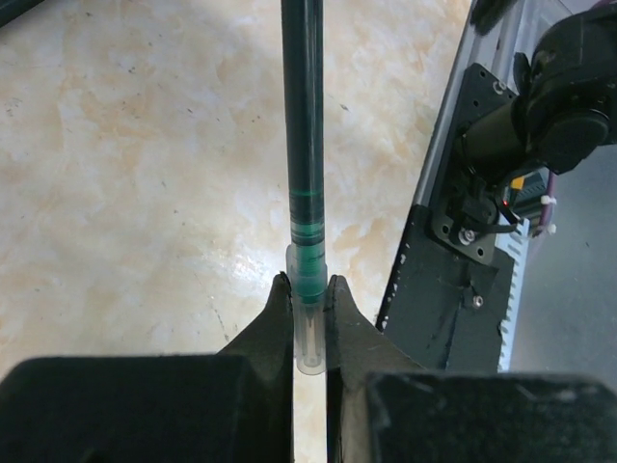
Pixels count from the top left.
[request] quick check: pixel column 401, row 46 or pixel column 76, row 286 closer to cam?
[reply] pixel column 76, row 286
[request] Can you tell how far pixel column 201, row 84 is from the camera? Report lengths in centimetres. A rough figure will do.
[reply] approx. 28 cm
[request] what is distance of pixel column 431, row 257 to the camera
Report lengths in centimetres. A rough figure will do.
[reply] approx. 33 cm
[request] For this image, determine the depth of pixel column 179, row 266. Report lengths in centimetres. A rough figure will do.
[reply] approx. 25 cm
